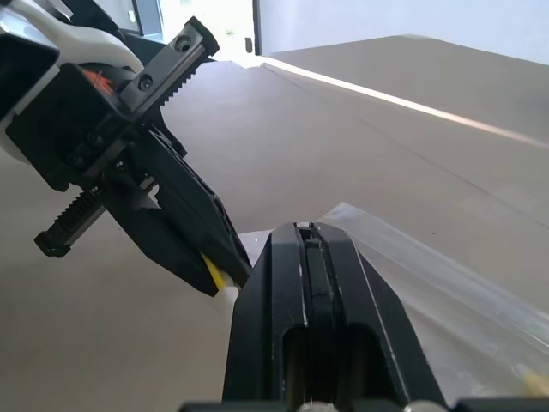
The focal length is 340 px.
point x=267, y=205 depth value = 0.245 meters
point x=14, y=77 depth value = 0.110 meters
point x=228, y=64 depth value = 0.570 meters
